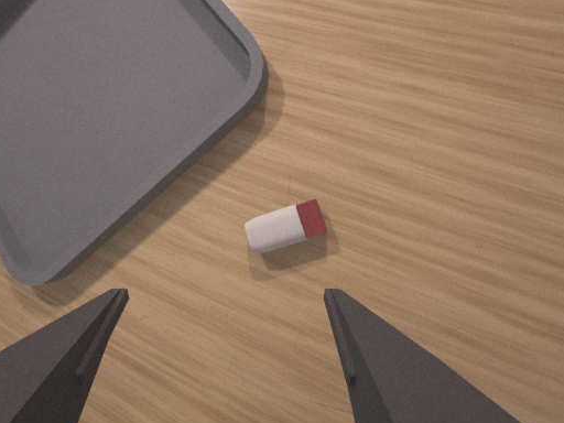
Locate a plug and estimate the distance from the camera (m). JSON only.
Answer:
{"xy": [285, 227], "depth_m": 0.177}

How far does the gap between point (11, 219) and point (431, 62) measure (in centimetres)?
30.5

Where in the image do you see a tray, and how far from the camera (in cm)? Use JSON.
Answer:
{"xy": [88, 91], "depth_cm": 21.3}

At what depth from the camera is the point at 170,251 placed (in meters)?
0.20

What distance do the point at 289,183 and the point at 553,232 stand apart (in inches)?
5.21

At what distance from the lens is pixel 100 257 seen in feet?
0.70

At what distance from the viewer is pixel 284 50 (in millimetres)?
191

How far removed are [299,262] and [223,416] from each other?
10.6cm

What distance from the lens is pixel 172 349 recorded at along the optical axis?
20.4 centimetres

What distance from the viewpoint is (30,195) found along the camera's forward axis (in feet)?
0.73

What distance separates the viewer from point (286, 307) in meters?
0.19

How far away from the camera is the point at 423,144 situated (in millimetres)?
177

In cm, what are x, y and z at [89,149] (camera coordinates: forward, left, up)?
(21.3, 13.8, 4.4)

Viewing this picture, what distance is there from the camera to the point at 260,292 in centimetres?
19.4

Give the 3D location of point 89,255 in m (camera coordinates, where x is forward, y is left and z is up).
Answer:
(0.213, 0.136, -0.031)
